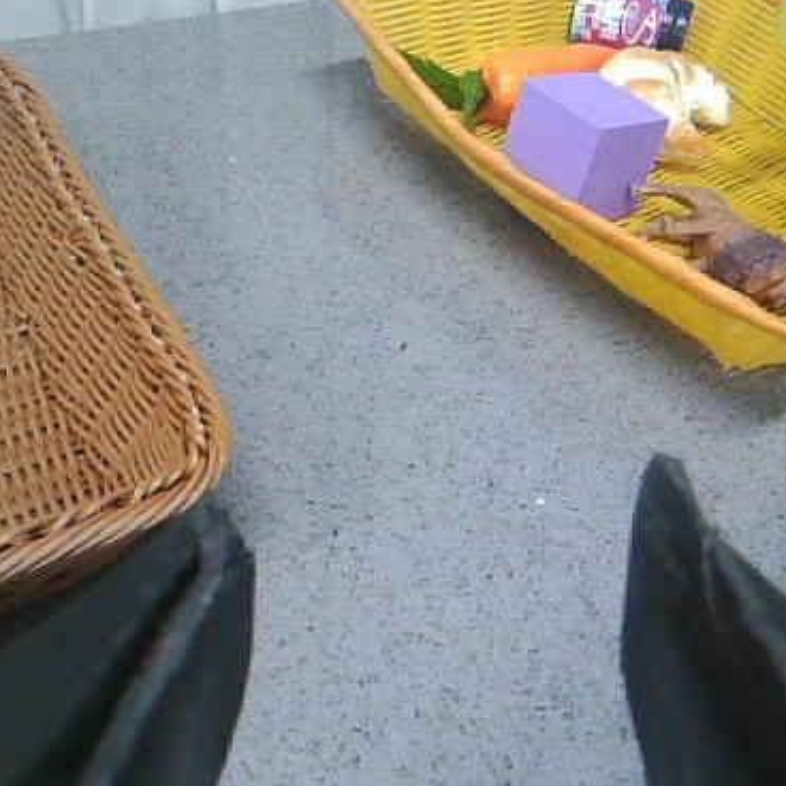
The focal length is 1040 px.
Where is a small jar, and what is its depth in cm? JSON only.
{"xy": [614, 13], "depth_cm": 70.1}
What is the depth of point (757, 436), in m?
0.469
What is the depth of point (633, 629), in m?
0.115
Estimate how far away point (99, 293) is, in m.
0.418
